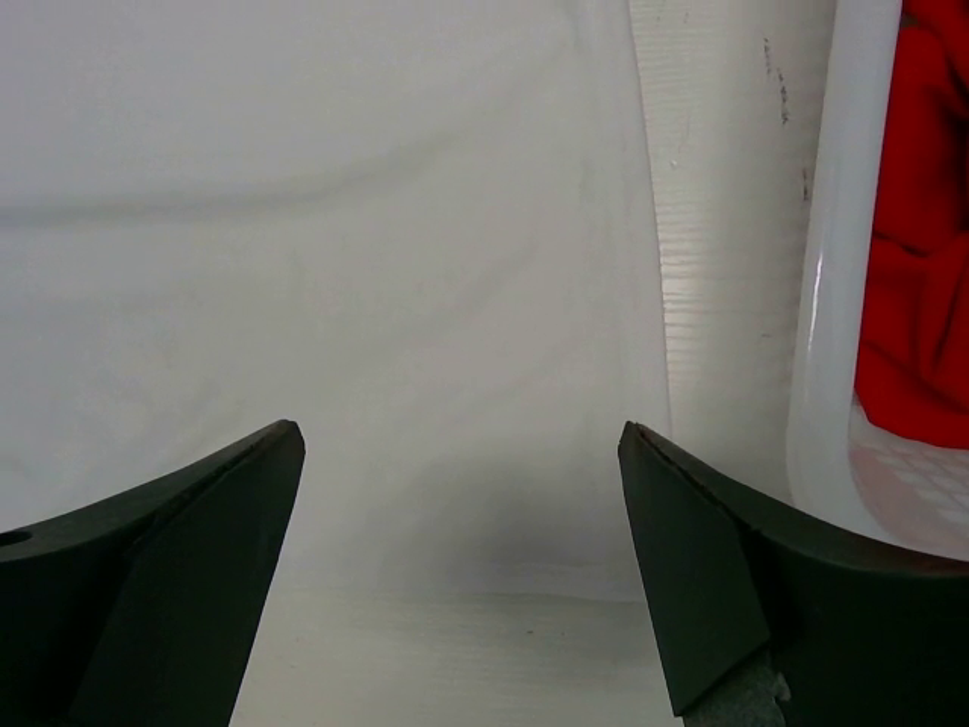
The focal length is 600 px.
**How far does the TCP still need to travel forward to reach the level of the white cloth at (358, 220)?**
14 cm

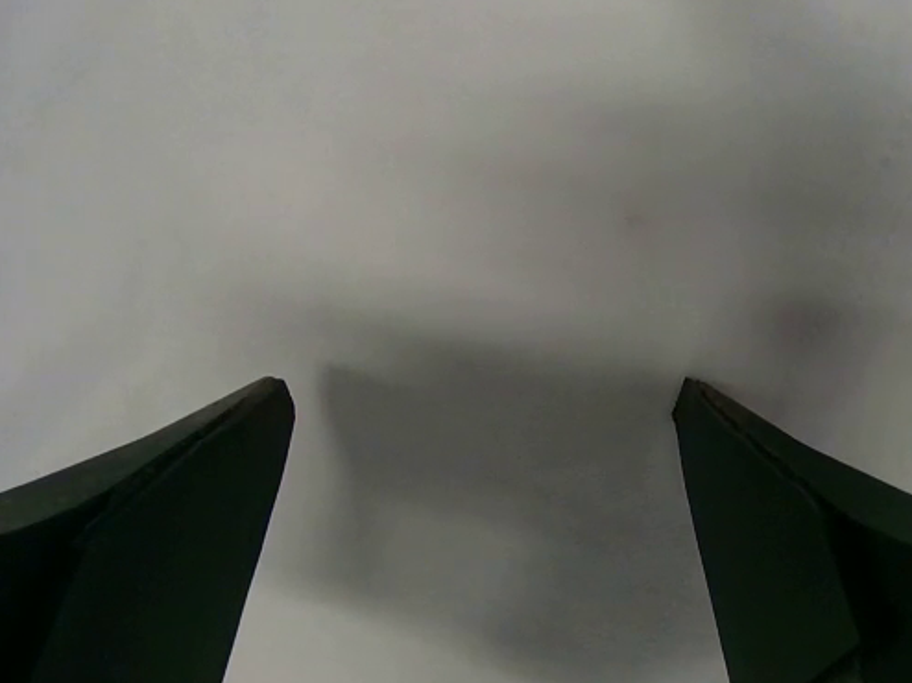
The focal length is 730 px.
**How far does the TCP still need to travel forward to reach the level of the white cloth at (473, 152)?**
4 cm

